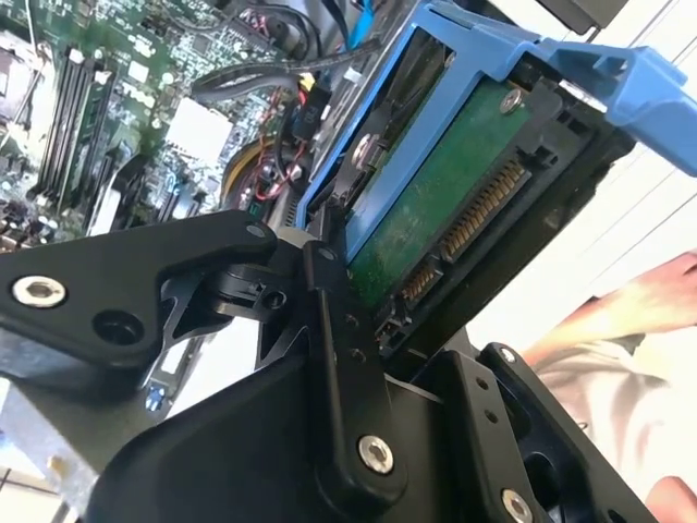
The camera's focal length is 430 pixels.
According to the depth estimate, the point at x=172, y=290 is 3.7 inches from the camera.
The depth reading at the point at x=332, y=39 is 13.1 inches.
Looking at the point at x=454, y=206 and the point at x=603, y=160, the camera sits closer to the point at x=603, y=160.
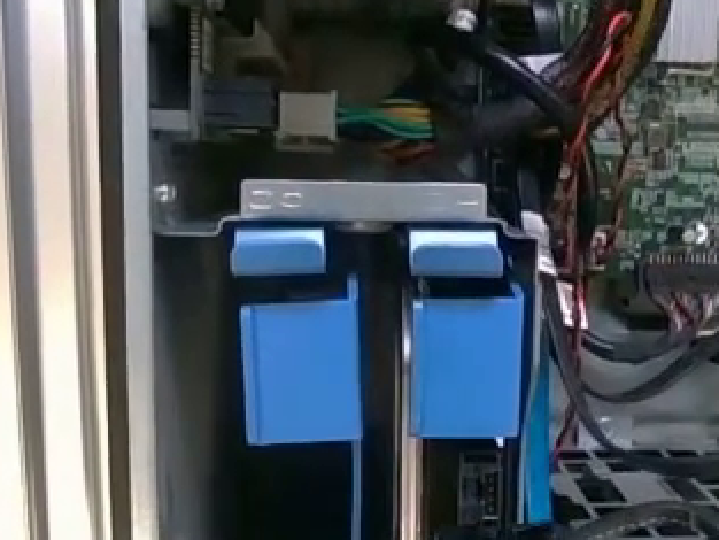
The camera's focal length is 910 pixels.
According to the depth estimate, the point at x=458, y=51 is 9.4 inches from the camera.
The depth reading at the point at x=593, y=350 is 11.9 inches.
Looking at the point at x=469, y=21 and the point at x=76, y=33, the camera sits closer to the point at x=469, y=21.
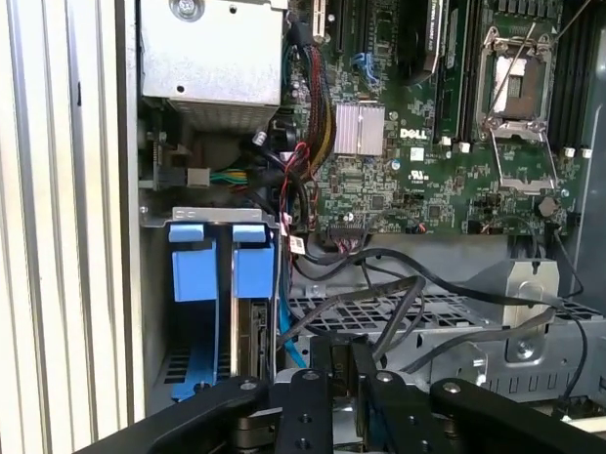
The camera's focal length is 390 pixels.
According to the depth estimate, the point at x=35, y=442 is 13.1 inches from the camera.
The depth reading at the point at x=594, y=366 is 12.9 inches.
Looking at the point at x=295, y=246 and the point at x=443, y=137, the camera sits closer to the point at x=295, y=246.
